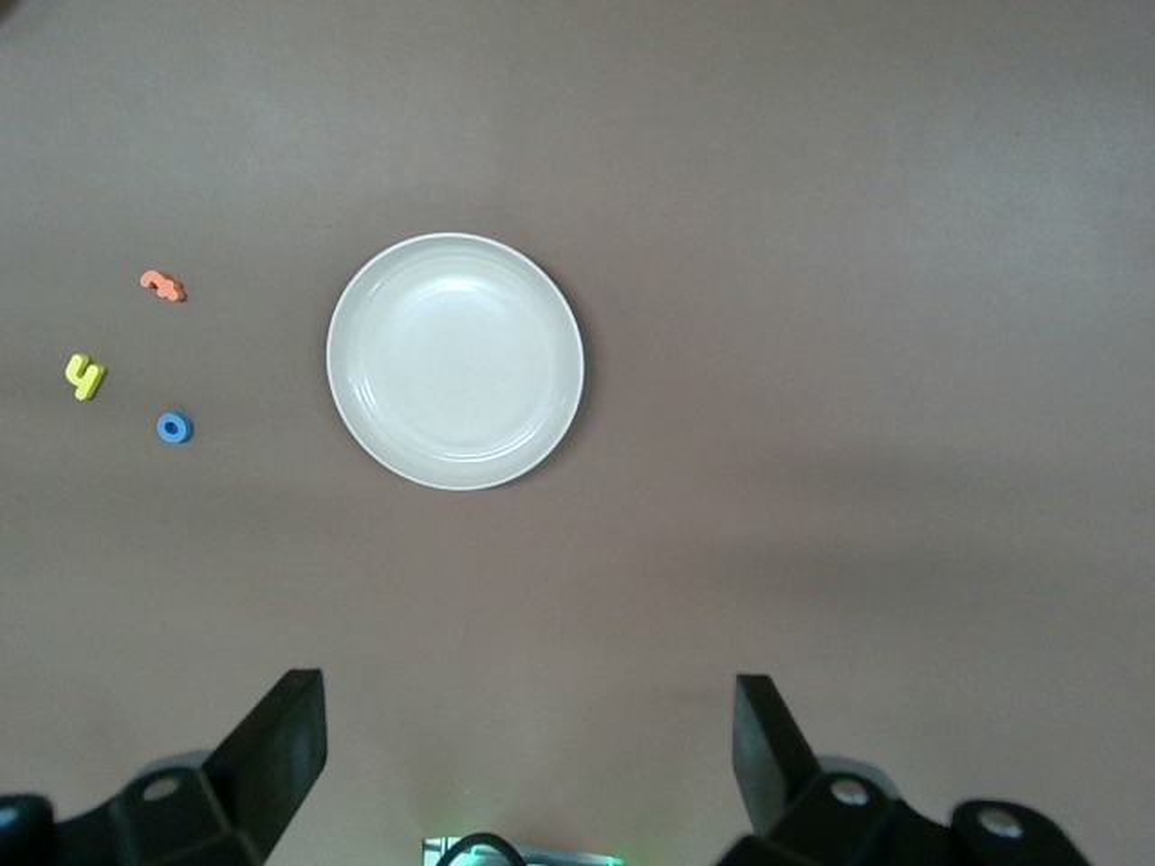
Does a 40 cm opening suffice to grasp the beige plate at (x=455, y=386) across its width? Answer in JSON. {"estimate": true}
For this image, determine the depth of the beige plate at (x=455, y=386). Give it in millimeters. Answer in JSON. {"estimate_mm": 559}
